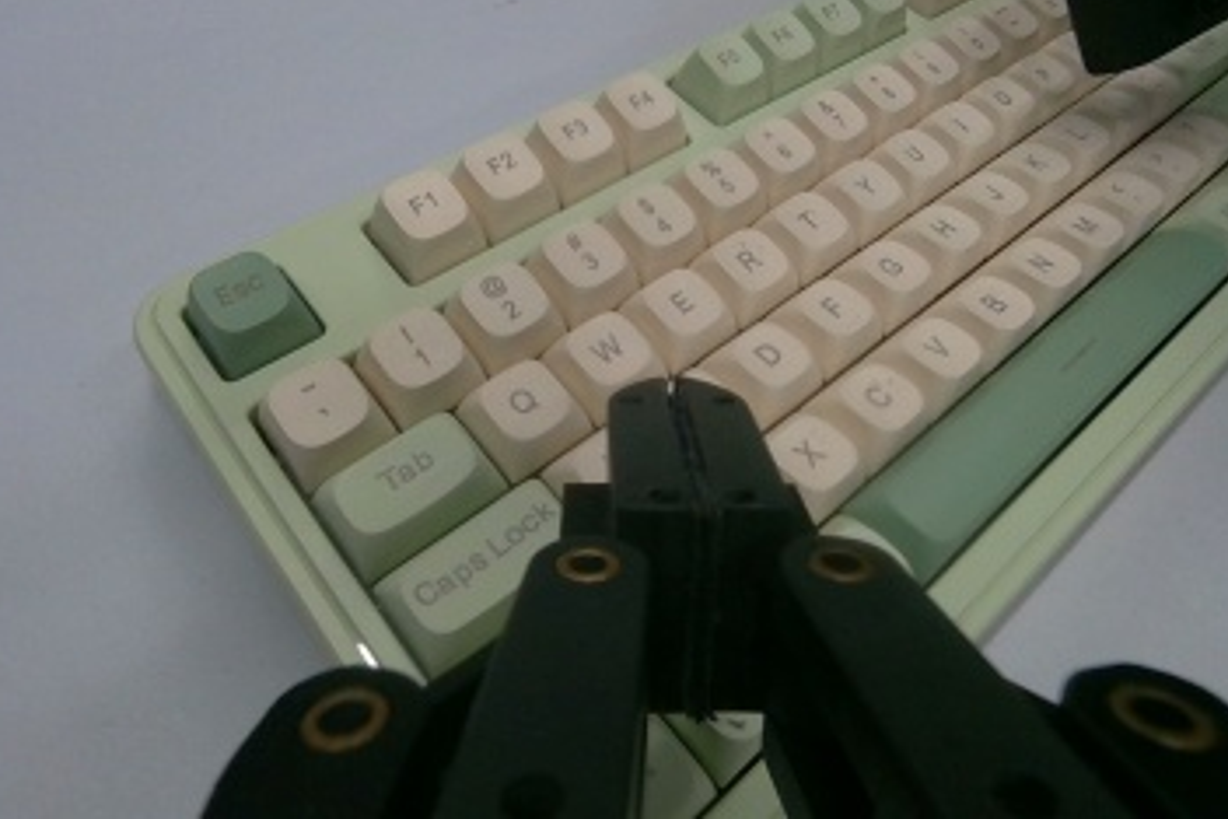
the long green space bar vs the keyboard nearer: the long green space bar
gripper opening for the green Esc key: 1.9 centimeters
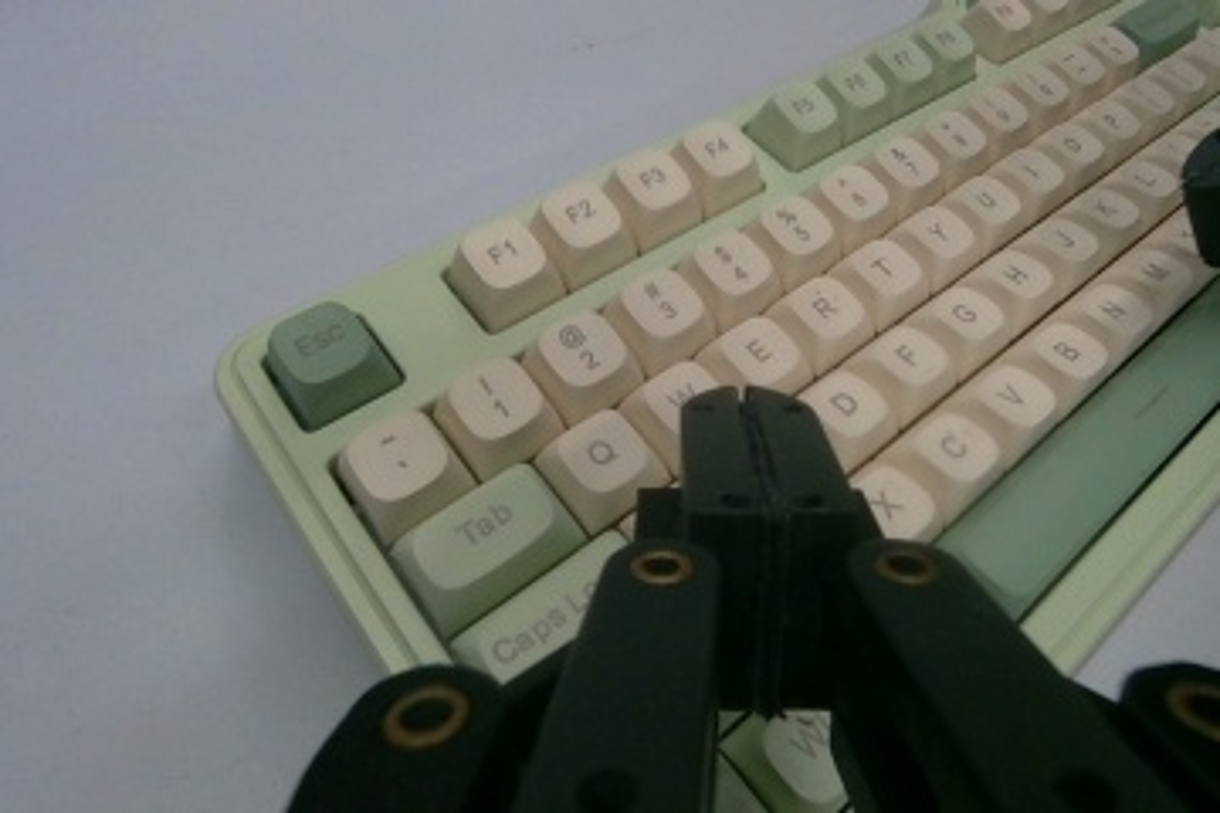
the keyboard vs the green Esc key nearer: the green Esc key
